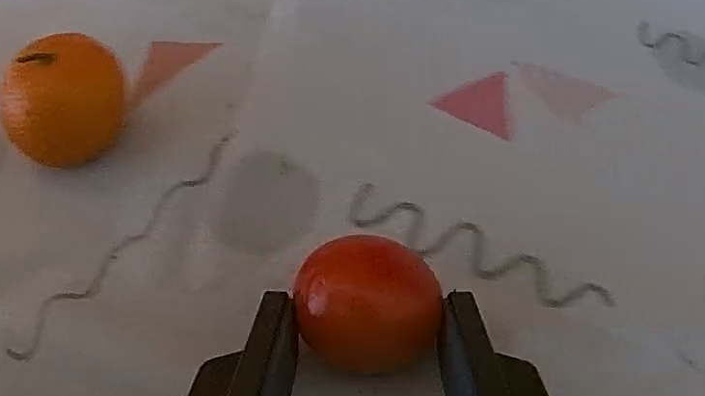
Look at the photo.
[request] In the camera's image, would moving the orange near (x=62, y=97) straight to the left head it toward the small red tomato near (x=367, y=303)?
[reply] no
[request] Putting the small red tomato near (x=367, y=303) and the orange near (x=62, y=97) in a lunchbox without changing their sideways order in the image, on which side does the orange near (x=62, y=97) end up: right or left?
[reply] left
